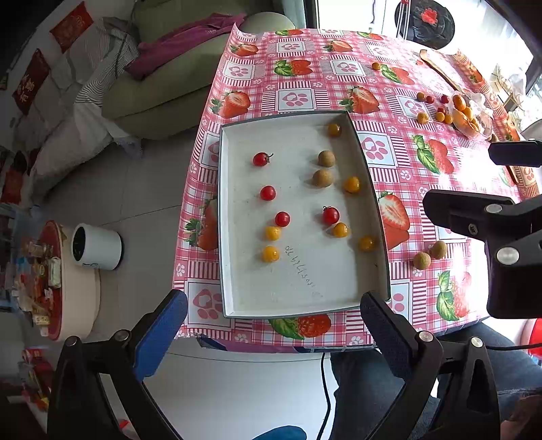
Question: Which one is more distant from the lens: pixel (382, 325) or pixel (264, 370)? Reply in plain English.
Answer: I think pixel (264, 370).

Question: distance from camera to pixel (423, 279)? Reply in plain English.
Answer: Maybe 24.0 cm.

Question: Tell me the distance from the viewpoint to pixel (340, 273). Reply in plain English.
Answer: Roughly 25.9 cm.

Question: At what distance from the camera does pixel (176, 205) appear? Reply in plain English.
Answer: 97.5 cm from the camera.

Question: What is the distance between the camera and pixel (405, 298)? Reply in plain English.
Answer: Roughly 24.0 cm from the viewpoint.

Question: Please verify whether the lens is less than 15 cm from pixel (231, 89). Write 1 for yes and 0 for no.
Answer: 0

